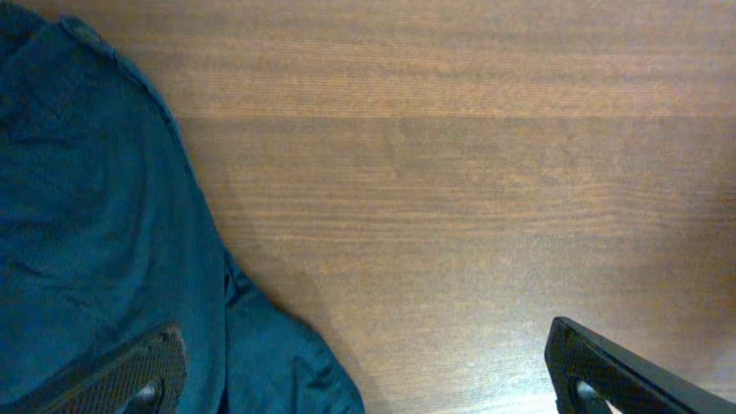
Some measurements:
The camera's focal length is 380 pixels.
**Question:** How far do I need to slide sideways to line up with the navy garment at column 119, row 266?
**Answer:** left: 7.0 in

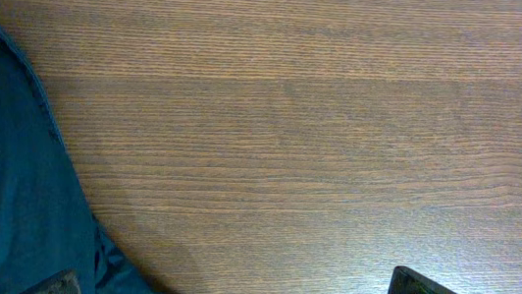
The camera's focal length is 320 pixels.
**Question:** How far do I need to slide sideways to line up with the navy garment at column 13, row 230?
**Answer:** left: 5.8 in

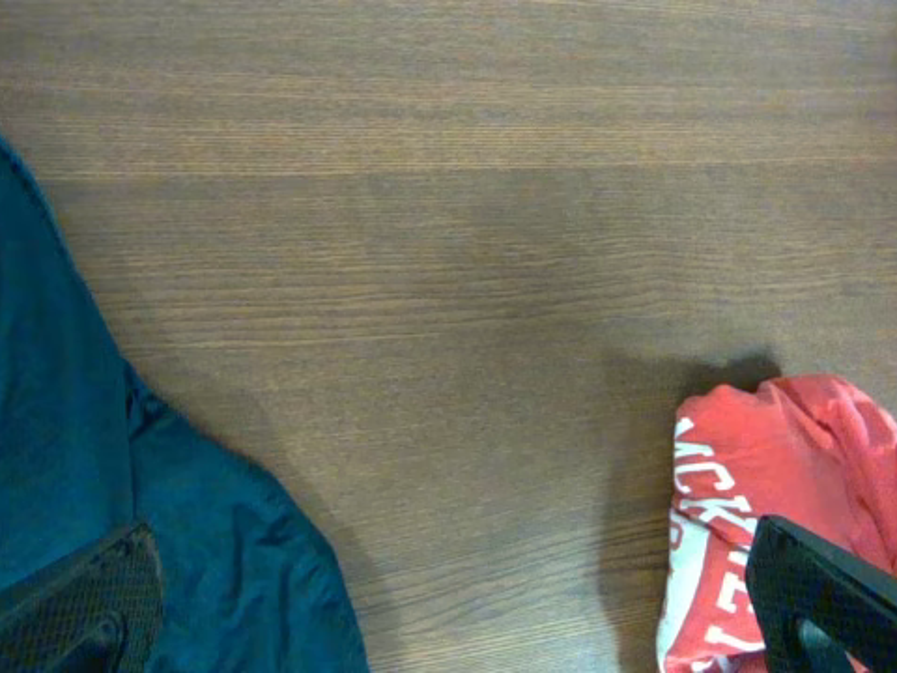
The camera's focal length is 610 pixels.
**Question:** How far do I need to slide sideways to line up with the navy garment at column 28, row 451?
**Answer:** left: 8.3 in

